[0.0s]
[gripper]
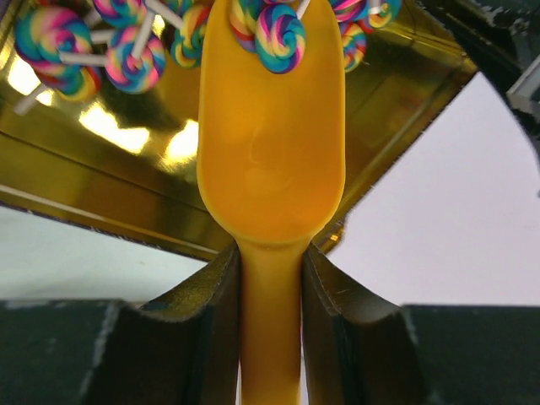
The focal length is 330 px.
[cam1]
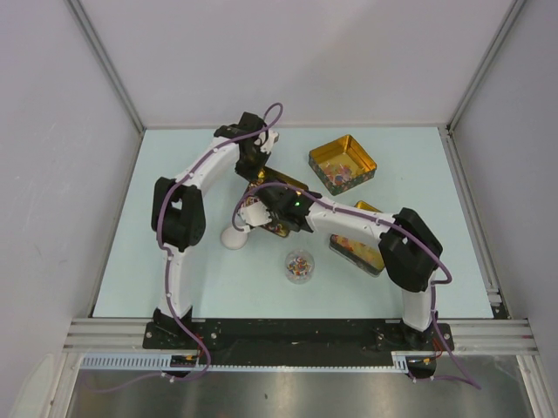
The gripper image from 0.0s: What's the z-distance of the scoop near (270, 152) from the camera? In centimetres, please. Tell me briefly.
Approximately 11.7 cm.
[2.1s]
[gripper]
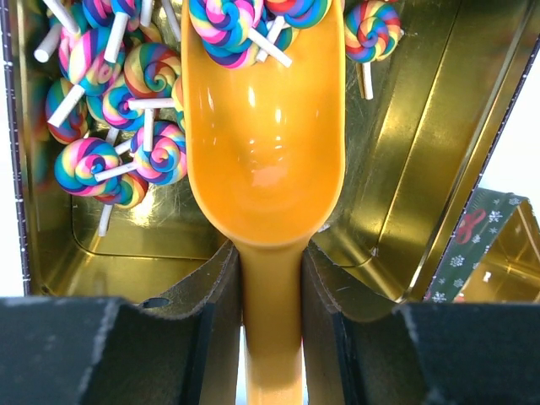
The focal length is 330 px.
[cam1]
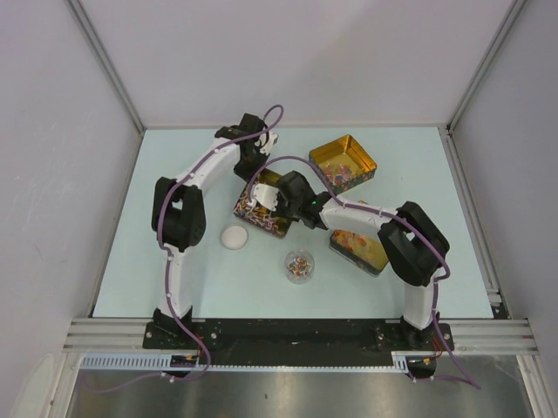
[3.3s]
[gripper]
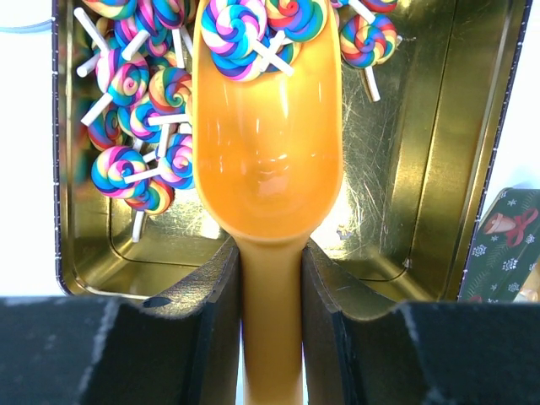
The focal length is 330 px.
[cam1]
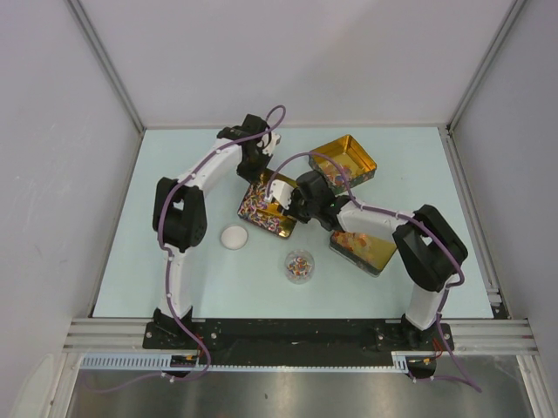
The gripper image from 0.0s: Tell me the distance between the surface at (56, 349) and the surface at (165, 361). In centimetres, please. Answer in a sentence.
It comes to 2.0 cm.
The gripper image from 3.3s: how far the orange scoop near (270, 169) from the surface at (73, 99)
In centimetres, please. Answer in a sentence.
That's roughly 8.9 cm.
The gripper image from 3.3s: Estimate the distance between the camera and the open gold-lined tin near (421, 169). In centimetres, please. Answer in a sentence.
The depth is 18.3 cm.
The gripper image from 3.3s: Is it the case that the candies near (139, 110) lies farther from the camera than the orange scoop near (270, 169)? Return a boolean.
True
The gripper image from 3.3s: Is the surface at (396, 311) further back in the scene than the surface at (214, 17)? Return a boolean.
False
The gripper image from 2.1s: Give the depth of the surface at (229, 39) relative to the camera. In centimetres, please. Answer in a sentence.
Its depth is about 11.4 cm.
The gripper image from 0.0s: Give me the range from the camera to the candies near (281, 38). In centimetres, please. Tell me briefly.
Looks like 11.3 cm.
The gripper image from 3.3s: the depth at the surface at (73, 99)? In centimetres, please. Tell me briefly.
Around 13.7 cm.
